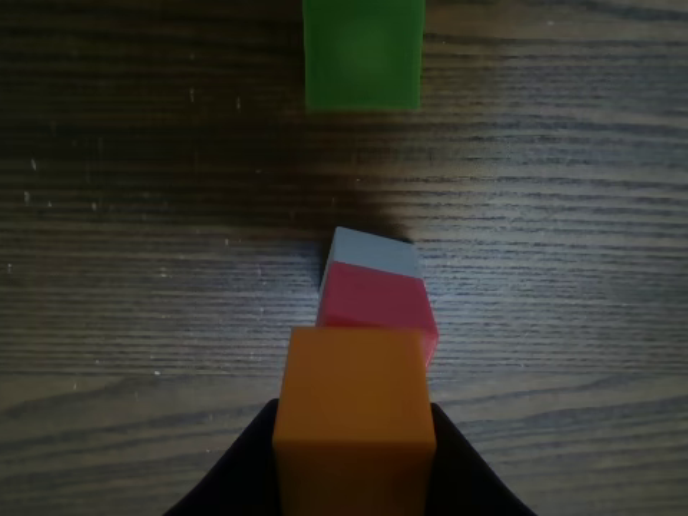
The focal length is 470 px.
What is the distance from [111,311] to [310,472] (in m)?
0.110

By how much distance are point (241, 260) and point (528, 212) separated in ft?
0.299

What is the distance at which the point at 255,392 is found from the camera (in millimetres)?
172

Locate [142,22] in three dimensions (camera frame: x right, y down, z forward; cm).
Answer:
(-5.3, -6.2, 12.2)

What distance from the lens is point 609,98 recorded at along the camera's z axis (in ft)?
0.424

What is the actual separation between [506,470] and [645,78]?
0.151 m

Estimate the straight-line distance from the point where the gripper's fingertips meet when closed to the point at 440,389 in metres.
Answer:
0.083

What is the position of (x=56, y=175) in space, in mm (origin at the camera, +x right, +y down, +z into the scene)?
(-86, -25, 139)

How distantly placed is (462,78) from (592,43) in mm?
35

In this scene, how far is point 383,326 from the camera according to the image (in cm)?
10.5

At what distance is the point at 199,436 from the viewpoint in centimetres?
18.1

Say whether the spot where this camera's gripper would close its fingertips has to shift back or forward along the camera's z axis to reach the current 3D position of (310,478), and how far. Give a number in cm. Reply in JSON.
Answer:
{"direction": "back", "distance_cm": 1.8}

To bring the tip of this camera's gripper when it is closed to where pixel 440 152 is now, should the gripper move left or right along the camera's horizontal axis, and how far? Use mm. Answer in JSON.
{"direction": "right", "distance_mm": 27}

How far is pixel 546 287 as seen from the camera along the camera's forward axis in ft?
0.504

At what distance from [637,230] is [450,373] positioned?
77mm

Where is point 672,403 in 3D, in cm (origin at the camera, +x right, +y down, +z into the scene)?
(12.5, 5.5, 17.3)

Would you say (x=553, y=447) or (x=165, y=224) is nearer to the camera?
(x=165, y=224)

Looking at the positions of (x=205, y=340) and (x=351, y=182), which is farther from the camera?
(x=205, y=340)

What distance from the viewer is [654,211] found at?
0.468 feet

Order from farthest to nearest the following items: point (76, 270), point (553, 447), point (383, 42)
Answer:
1. point (553, 447)
2. point (76, 270)
3. point (383, 42)

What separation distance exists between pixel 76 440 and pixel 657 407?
225 millimetres

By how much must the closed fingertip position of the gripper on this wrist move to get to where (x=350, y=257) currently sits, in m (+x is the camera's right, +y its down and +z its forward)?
(0.001, -0.036, 0.034)

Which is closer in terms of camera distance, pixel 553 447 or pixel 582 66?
pixel 582 66

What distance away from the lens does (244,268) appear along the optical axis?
15.1 cm

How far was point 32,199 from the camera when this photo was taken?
14.2 cm

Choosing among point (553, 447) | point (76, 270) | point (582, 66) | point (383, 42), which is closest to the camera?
point (383, 42)

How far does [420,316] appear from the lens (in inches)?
4.39
